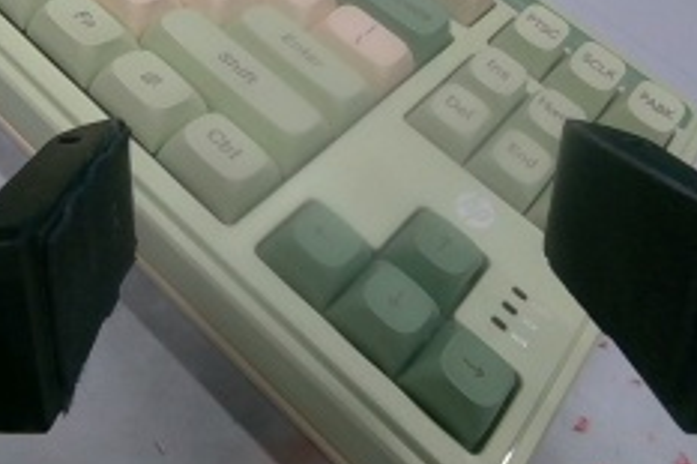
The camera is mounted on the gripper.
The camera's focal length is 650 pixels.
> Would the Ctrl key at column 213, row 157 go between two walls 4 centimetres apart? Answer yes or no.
yes
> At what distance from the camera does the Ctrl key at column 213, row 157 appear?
approximately 13.9 centimetres
